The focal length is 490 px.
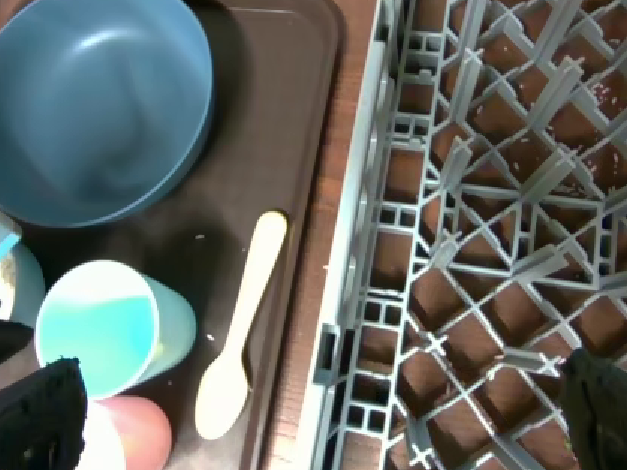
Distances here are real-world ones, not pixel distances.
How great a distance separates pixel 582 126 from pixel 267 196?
0.23 meters

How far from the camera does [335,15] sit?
1.275 feet

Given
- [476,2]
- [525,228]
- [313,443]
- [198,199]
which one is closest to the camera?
[313,443]

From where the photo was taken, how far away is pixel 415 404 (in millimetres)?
320

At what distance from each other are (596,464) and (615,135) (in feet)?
0.99

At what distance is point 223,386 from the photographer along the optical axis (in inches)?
13.23

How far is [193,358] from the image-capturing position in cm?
34.8

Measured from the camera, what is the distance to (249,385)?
33.4cm

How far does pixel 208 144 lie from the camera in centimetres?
38.2

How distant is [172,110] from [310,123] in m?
0.11

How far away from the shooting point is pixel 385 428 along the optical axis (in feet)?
1.01

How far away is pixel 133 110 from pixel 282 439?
0.28 meters

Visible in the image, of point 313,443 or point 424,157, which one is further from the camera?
point 424,157

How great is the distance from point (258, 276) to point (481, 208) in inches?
6.39

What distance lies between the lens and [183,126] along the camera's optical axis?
38.1cm

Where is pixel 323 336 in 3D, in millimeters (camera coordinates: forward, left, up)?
(246, -5, -51)

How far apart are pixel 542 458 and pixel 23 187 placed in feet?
1.34

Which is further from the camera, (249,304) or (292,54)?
(292,54)

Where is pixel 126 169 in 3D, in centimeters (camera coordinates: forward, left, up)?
(38.6, 15.0, 5.2)

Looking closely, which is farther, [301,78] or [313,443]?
[301,78]

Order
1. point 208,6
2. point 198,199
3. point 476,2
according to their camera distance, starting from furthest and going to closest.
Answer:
point 208,6, point 198,199, point 476,2

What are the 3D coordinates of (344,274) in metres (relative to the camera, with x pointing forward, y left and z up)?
(0.252, -0.016, -0.020)

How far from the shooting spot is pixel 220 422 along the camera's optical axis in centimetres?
33.3
